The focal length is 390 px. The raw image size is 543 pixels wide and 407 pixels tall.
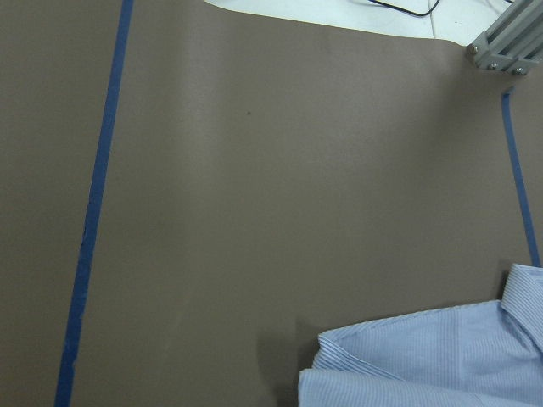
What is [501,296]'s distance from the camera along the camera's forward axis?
0.351m

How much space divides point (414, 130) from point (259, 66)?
0.165 m

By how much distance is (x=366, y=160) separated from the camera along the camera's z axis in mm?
369

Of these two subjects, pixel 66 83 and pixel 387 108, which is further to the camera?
pixel 387 108

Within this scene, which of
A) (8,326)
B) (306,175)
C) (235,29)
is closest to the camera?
(8,326)

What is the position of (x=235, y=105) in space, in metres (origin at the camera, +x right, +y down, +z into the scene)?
(-0.033, -0.092, 0.361)

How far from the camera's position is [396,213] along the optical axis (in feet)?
1.173

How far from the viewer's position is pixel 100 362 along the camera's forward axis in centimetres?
27.4

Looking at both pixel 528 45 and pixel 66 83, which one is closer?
pixel 66 83

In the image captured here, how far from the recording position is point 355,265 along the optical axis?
0.334 meters

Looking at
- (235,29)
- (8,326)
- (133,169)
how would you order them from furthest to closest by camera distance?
1. (235,29)
2. (133,169)
3. (8,326)

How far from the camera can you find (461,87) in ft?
1.379

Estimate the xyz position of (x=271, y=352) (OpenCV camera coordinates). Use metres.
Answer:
(0.000, 0.111, 0.298)

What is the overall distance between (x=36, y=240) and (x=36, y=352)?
0.079 meters

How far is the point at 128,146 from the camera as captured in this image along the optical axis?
1.080ft

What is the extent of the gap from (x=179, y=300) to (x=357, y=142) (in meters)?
0.214

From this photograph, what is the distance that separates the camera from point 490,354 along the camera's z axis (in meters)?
0.329

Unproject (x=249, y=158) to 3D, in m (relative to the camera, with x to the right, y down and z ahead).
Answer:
(-0.019, -0.041, 0.347)

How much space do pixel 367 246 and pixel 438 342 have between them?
96mm

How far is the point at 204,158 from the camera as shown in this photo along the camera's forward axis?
33.9 centimetres

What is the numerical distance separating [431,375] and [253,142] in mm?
243

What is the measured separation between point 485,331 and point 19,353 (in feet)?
1.180

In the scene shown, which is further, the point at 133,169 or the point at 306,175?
the point at 306,175
